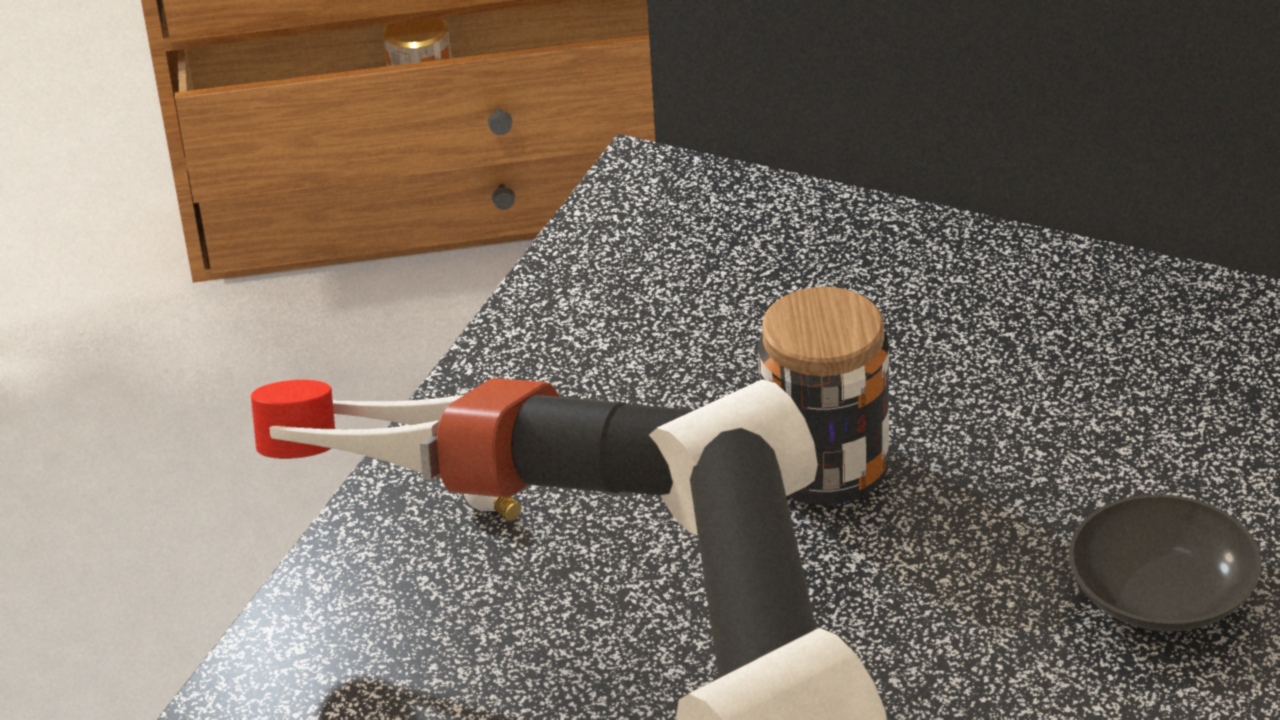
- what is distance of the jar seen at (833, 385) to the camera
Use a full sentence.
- Seen from the camera, the jar seen at (833, 385) lies at a depth of 6.2 ft.
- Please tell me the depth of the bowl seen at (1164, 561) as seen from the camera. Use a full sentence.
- The bowl seen at (1164, 561) sits 6.3 ft from the camera.
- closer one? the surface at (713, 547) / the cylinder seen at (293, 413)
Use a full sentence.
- In the comparison between the surface at (713, 547) and the cylinder seen at (293, 413), the closer to the camera is the surface at (713, 547).
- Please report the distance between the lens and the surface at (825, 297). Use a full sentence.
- Along the camera's viewing axis, the surface at (825, 297) is 6.4 ft out.
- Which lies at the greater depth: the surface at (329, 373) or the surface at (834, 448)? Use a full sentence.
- Depth comparison of the surface at (329, 373) and the surface at (834, 448): the farther is the surface at (329, 373).
